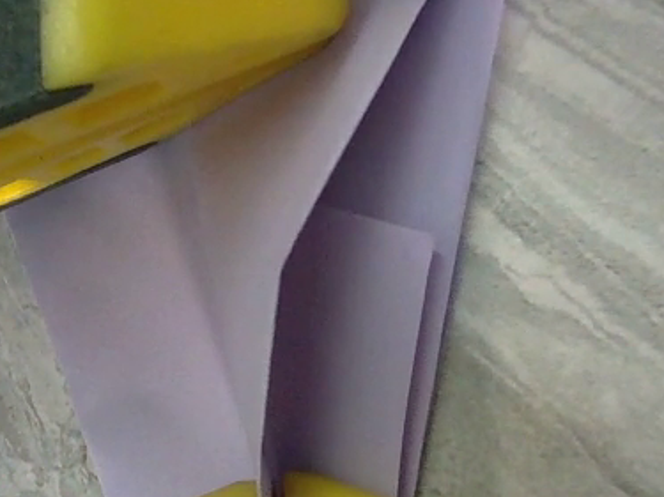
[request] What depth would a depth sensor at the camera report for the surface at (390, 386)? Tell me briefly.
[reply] It's 3.4 in away.
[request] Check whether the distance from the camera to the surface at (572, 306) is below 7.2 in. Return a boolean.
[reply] true
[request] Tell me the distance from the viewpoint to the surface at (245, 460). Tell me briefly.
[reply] The surface at (245, 460) sits about 3.9 in away.
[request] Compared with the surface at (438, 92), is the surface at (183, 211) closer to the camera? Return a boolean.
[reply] false
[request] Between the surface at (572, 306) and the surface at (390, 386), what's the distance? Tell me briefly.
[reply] Roughly 0.9 in in a straight line.
